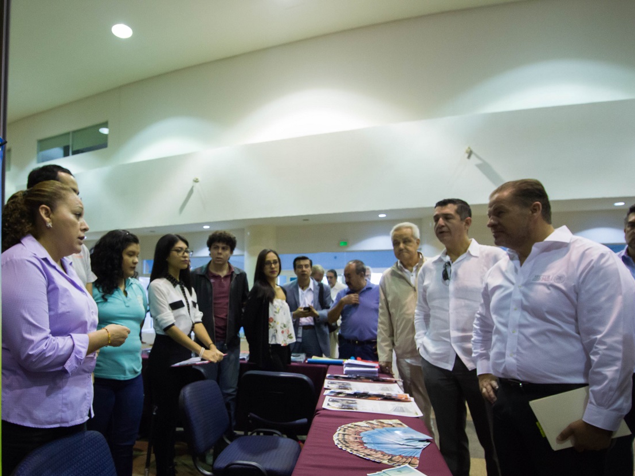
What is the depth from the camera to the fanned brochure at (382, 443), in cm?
132.6
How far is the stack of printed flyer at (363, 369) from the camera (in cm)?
247.7
